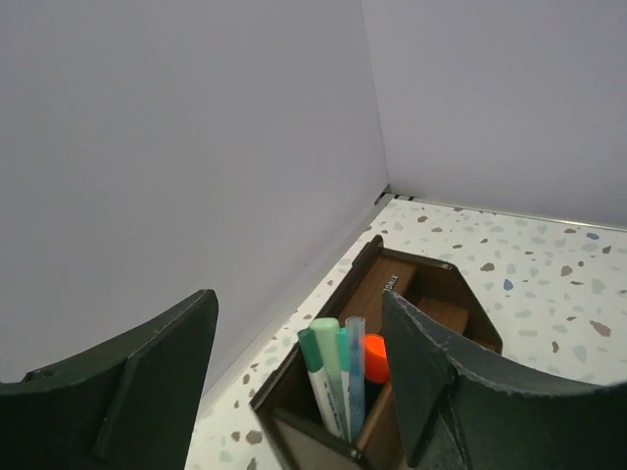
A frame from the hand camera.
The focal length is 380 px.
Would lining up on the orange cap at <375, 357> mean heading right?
Yes
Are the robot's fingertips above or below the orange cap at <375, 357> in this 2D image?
Above
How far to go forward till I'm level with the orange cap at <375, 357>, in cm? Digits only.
3.3
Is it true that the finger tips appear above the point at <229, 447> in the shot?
Yes
